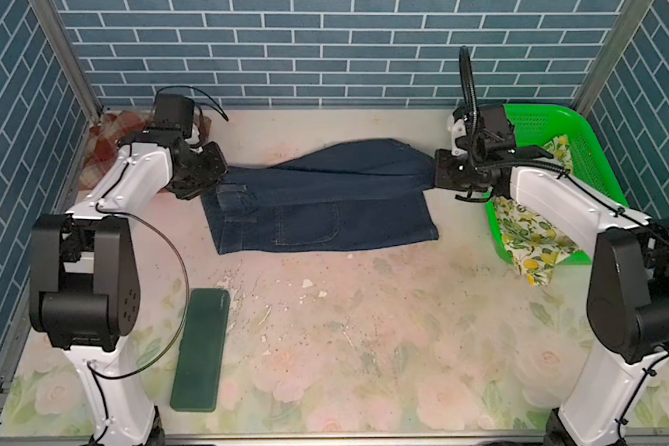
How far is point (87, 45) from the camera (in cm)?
113.3
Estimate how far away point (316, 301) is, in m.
0.93
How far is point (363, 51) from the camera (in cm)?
114.8
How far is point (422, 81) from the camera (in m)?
1.22
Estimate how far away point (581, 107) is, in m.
1.26
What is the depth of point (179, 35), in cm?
111.9
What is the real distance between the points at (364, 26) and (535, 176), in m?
0.57
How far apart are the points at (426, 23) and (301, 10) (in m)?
0.27
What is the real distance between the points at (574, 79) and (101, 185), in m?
1.09
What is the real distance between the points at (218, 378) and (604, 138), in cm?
99.3
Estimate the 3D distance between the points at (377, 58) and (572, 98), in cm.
51.1
